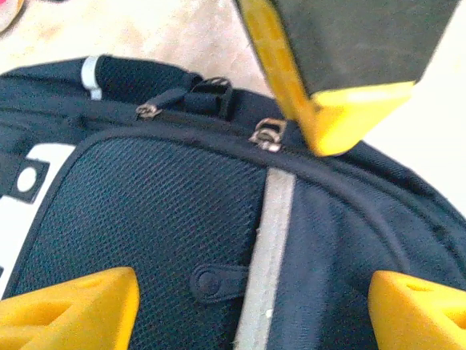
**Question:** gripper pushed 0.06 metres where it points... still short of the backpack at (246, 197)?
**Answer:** No

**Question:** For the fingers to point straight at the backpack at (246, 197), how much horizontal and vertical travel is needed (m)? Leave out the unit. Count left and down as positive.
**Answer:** [+0.003, -0.010]

